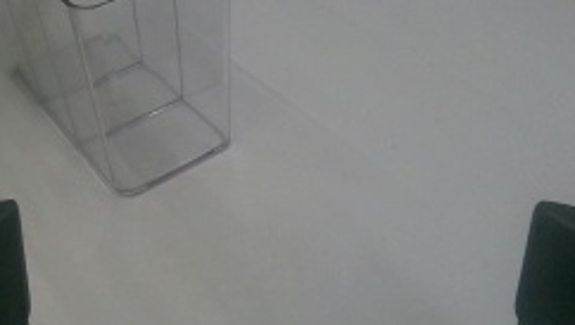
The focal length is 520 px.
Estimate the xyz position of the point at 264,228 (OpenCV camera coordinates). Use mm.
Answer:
(-10, 27, 207)

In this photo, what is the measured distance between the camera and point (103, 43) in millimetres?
161

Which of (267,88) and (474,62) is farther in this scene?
(474,62)

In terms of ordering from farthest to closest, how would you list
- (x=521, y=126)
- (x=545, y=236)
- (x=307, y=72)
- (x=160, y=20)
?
(x=307, y=72) > (x=521, y=126) > (x=160, y=20) > (x=545, y=236)

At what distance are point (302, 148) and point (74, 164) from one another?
0.105 metres

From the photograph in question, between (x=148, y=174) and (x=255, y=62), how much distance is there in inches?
4.08

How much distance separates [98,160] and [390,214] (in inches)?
4.84

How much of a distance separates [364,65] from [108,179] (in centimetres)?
15.9

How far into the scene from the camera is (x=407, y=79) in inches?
11.44

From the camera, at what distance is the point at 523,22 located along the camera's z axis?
34.2 centimetres

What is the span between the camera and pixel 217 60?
0.202 meters

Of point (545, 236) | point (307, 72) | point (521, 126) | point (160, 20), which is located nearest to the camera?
point (545, 236)

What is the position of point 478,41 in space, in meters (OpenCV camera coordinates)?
(0.110, -0.070, 0.323)

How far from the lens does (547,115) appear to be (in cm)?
27.6

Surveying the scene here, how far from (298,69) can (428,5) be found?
11.6cm

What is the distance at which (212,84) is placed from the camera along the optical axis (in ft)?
0.689

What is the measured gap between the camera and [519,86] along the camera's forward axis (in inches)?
11.52

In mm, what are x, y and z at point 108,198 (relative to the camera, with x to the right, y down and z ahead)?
(-76, 15, 211)

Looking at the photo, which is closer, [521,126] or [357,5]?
[521,126]

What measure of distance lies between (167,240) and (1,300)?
0.425ft

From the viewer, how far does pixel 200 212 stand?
21.0 centimetres

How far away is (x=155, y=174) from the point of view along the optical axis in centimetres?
22.0
